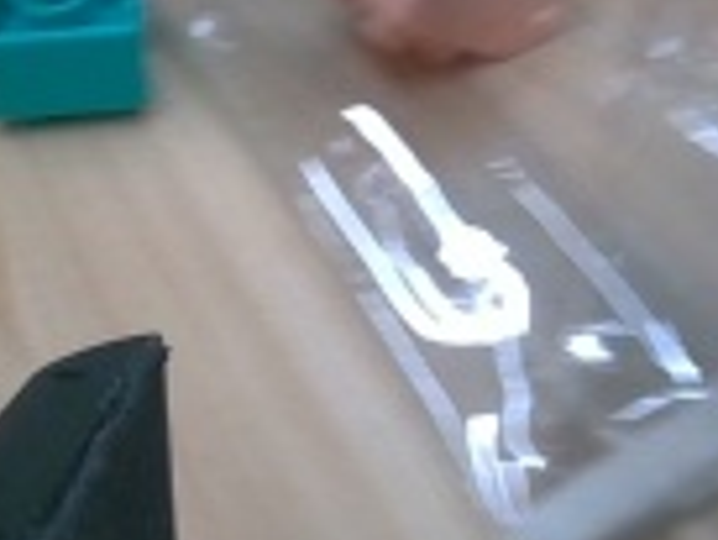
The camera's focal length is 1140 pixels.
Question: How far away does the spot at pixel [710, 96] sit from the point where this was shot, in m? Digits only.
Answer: 0.230

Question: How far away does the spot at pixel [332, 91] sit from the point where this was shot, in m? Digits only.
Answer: 0.228

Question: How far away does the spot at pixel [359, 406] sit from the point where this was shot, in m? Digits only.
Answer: 0.185

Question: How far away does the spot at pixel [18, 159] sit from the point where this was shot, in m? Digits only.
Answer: 0.216

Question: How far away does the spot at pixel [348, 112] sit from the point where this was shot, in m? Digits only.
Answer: 0.225

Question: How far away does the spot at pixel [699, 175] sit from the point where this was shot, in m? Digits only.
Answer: 0.216

